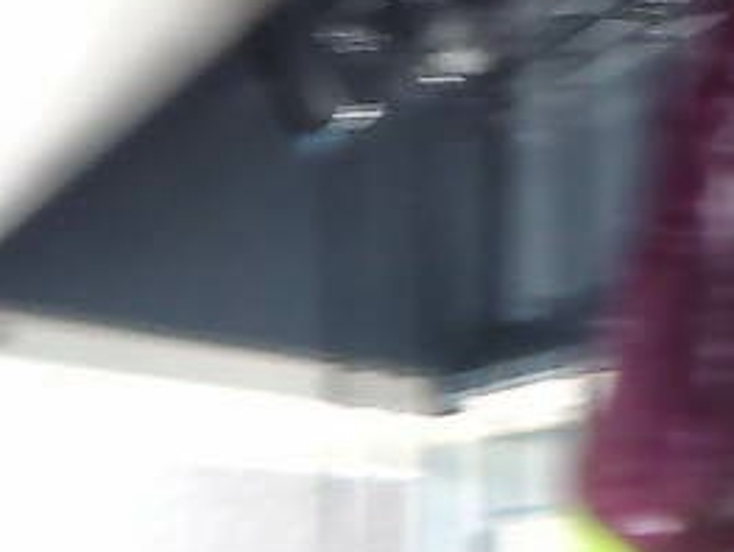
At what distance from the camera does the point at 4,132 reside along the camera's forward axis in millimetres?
156

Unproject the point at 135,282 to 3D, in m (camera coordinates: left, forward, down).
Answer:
(0.053, 0.292, 0.002)

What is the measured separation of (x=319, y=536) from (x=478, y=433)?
19.6cm

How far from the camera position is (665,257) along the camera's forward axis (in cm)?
17.4

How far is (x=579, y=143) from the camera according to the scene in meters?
0.320

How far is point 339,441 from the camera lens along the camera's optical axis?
1.023 feet

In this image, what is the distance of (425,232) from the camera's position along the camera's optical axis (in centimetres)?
32.6

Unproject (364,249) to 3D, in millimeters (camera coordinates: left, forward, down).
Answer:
(1, 319, -7)

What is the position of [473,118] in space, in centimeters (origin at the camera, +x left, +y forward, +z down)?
(-2.8, 33.6, -4.2)

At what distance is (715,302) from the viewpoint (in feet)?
0.554

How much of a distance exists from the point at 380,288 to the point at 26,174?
0.528ft

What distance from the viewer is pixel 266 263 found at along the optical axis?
308 millimetres

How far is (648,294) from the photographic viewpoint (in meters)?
0.176

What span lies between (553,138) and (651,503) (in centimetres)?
16.7

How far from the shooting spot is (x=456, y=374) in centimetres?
31.4
